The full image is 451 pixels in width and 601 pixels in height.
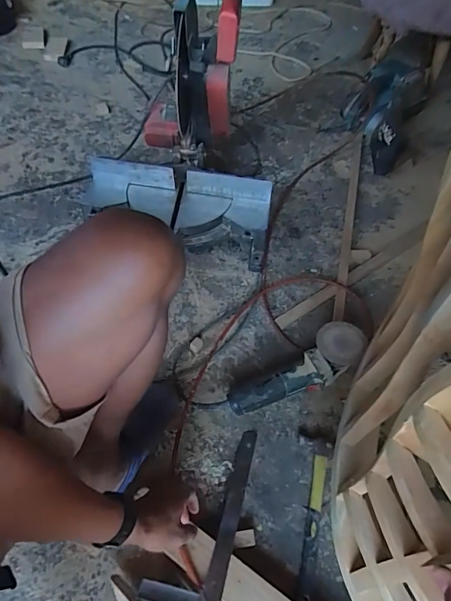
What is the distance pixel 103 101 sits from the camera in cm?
129.7

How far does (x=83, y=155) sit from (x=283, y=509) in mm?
1068

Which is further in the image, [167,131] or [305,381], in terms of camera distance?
[167,131]

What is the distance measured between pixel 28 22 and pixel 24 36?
0.112 m

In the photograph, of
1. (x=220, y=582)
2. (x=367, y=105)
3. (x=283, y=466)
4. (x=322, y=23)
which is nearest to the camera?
(x=220, y=582)

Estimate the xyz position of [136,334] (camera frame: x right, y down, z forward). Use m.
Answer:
(-0.089, 0.035, 0.386)

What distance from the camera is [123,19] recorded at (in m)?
1.582

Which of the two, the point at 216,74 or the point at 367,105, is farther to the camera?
the point at 367,105

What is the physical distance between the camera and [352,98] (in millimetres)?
1285

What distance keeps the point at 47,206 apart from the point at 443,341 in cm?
99.6

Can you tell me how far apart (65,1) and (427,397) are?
6.754 ft

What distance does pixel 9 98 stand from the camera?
4.446 feet

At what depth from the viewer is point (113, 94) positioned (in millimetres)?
1376

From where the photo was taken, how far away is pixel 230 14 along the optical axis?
749 millimetres

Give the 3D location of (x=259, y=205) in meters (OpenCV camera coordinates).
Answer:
(0.082, -0.228, 0.961)

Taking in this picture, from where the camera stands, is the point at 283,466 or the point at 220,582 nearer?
the point at 220,582

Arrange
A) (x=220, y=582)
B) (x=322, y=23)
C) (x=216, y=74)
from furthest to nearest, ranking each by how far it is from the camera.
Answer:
(x=322, y=23) → (x=216, y=74) → (x=220, y=582)

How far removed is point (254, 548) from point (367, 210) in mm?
892

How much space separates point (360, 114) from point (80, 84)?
0.936 metres

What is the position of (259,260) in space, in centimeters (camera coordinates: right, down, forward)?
(8.3, -9.4, 94.8)

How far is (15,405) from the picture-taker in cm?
35.7

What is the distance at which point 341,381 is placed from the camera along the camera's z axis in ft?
2.637

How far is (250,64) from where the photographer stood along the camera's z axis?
4.940 feet
